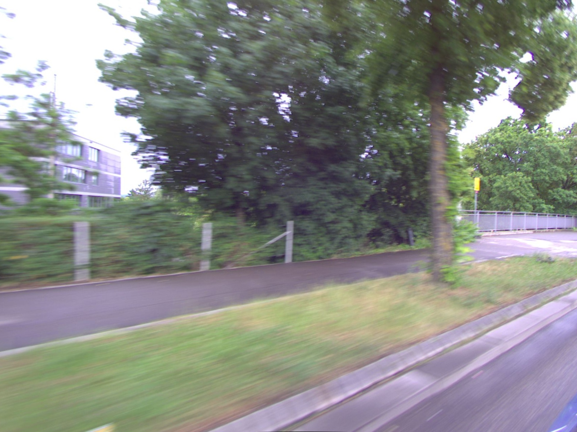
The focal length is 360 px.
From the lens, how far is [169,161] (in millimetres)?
10662

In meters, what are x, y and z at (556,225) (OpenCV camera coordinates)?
(20.74, 0.71, 26.84)

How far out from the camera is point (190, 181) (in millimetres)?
10834

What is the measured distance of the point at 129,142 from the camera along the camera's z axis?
397 inches

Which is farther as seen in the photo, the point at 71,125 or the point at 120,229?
the point at 71,125

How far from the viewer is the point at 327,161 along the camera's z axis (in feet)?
33.4

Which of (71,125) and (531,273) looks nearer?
(531,273)

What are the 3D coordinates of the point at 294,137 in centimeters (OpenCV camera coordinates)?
(16, -208, 982)

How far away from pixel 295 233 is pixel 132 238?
4.98 metres

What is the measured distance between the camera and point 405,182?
14460mm

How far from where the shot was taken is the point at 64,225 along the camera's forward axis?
729cm

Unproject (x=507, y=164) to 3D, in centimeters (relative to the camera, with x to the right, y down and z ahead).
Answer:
(2085, -470, 3315)

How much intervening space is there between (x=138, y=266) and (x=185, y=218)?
6.28 ft

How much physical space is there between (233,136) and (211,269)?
322cm

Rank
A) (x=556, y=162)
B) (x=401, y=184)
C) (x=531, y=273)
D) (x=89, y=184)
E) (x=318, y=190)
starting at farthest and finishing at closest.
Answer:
(x=89, y=184) → (x=556, y=162) → (x=401, y=184) → (x=318, y=190) → (x=531, y=273)

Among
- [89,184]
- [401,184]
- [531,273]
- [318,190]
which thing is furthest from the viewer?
[89,184]

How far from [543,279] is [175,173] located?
9.64 metres

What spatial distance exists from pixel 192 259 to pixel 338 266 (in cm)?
342

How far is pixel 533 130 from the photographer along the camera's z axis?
117 ft

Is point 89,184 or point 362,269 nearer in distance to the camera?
point 362,269

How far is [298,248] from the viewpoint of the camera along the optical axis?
10616mm

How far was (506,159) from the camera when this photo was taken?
3606 centimetres

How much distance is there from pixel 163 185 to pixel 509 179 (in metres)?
29.9
